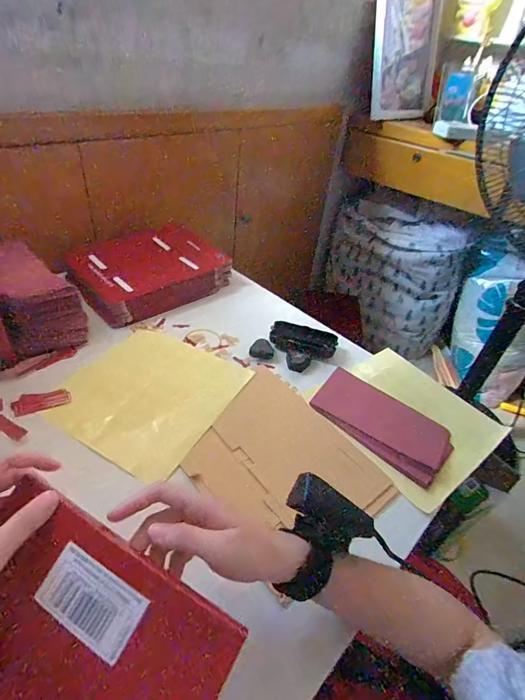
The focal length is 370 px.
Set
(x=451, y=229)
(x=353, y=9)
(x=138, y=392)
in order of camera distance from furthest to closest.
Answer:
(x=451, y=229)
(x=353, y=9)
(x=138, y=392)

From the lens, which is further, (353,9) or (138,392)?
(353,9)

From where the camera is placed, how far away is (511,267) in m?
1.182

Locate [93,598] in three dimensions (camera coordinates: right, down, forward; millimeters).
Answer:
(-111, 163, 245)

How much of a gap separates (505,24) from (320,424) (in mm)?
1507

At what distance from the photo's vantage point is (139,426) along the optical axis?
48.1 centimetres

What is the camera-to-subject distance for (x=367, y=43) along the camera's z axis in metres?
1.080

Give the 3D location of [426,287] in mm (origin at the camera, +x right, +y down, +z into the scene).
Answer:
(594, -225, 1350)

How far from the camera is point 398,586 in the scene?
0.340 metres

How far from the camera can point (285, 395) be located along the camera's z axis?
21.50 inches

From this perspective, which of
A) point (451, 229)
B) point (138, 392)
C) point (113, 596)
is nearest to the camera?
point (113, 596)

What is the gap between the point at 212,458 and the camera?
1.480ft

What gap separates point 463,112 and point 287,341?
118.8 centimetres

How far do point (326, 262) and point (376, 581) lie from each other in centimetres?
136.2

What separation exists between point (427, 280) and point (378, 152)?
463mm

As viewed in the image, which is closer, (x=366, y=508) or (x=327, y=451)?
(x=366, y=508)

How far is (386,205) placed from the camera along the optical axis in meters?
1.334

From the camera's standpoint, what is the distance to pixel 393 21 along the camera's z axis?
1.344 m

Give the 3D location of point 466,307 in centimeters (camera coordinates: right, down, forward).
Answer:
(72.9, -15.1, 133.5)

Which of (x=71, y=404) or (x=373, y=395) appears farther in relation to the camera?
(x=373, y=395)

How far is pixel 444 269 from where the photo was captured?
4.223 feet

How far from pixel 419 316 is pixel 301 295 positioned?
52.1cm

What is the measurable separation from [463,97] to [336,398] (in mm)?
1279
